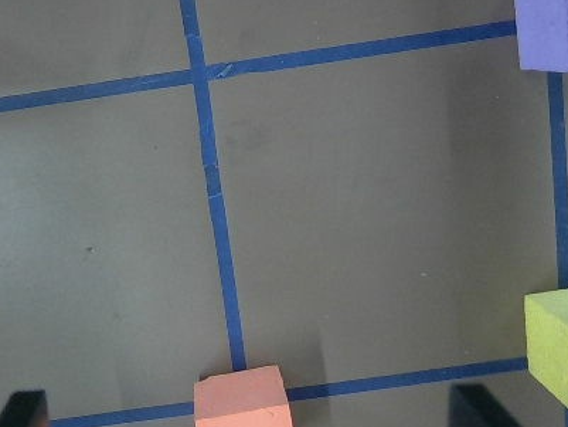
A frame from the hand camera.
The gripper tips — how far from the block located at (244, 426)?
Answer: 26.8 cm
